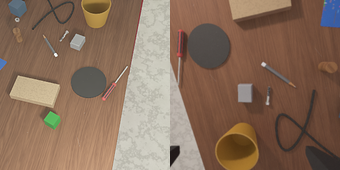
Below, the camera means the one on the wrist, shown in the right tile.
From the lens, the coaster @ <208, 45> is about 33.6 cm away.
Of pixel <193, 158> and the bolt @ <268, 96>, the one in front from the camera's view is the bolt @ <268, 96>.
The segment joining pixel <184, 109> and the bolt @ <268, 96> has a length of 130.0 cm.
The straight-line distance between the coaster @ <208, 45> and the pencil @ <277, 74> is 17.5 cm.
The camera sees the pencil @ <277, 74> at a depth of 32.7 cm.
